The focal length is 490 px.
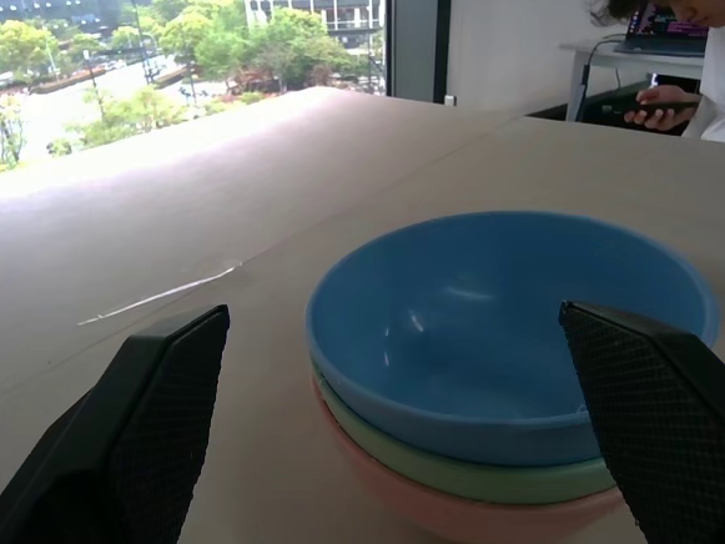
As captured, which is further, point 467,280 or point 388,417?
point 467,280

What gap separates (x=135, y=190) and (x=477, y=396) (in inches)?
17.28

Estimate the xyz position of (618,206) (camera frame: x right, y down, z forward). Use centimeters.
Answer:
(22.1, -5.7, 43.1)

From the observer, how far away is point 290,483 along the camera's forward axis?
0.20 meters

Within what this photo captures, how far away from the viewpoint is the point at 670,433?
0.227ft

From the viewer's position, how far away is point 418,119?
28.46 inches

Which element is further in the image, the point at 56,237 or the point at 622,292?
the point at 56,237

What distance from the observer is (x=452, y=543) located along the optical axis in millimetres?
173

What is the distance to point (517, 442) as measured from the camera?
0.13m

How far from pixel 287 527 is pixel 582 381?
5.45 inches

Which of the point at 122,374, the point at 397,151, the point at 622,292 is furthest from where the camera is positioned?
the point at 397,151

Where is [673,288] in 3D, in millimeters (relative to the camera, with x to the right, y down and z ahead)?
(112, 6, 180)

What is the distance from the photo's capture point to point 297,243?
0.40 m

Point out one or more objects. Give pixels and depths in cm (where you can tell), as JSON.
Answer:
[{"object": "green bowl", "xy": [476, 473], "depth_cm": 13.4}, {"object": "pink bowl", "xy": [449, 513], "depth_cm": 14.5}, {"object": "blue bowl", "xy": [506, 330]}]

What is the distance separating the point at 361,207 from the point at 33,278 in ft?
0.89

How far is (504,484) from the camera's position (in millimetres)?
133

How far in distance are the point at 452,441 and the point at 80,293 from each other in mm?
311

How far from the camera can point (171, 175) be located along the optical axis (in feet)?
1.81
